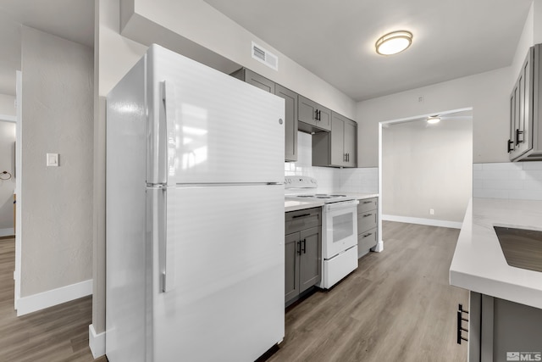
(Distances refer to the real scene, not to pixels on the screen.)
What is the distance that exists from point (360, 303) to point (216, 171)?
76.3 inches

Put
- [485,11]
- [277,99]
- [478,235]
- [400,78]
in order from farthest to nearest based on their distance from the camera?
[400,78], [485,11], [277,99], [478,235]

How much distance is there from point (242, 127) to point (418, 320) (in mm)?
2109

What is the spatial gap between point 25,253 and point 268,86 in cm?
271

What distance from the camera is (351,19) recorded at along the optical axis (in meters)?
2.10

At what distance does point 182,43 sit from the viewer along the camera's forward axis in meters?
1.83

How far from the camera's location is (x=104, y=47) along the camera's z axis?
5.24 feet

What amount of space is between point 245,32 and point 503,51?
2.81 meters

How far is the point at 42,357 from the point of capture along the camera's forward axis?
1571 mm

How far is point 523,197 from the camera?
270cm

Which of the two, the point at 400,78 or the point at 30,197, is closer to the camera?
the point at 30,197

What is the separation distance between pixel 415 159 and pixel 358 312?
5023 mm

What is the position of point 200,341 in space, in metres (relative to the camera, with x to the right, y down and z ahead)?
(-0.34, 0.78, 1.14)

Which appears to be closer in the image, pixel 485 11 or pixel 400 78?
pixel 485 11

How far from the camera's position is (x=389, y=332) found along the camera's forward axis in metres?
1.81

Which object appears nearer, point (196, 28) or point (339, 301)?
point (196, 28)

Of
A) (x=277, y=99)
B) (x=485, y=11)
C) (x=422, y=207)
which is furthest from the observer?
(x=422, y=207)

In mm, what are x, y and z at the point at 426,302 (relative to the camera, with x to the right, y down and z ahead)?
(1472, 1147, 2236)

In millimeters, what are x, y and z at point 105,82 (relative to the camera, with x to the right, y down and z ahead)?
(-1116, -662, 1592)

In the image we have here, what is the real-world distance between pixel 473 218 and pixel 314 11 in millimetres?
1969

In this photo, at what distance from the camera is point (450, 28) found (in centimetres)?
221

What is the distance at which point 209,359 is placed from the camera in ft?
3.88

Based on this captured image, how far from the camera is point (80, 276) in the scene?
7.83ft
